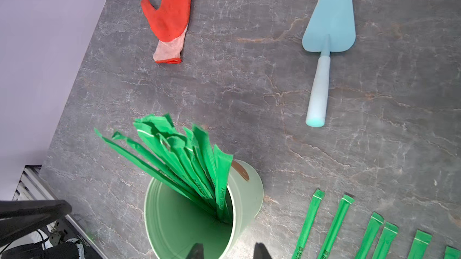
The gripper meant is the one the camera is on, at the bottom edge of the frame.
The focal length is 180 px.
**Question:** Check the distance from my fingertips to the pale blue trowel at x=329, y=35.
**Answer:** Close to 32.9 centimeters.

